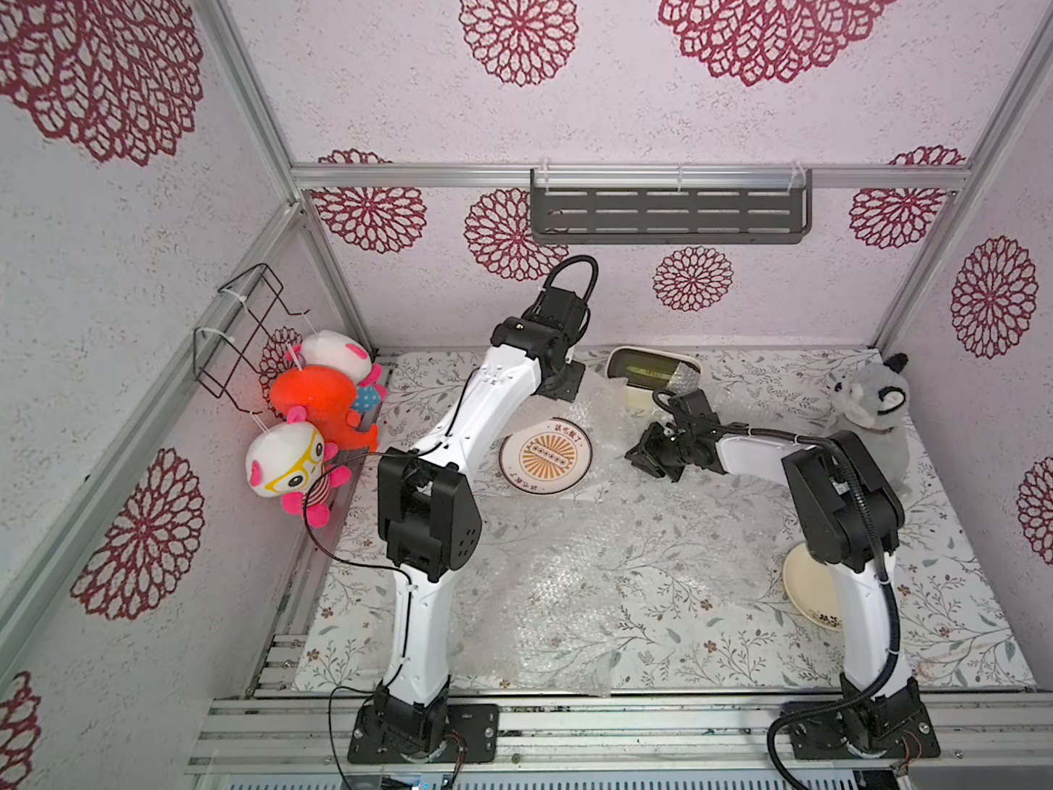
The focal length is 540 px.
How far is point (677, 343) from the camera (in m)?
1.289
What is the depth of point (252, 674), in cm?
84.9
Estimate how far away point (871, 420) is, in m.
0.912
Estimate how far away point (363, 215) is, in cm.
102.2
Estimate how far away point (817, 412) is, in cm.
113.2
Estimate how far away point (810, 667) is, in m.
0.817
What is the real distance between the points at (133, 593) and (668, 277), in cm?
99.8
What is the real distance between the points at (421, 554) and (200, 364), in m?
0.430
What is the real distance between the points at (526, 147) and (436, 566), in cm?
71.0
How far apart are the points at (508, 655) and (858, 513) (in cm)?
55.9
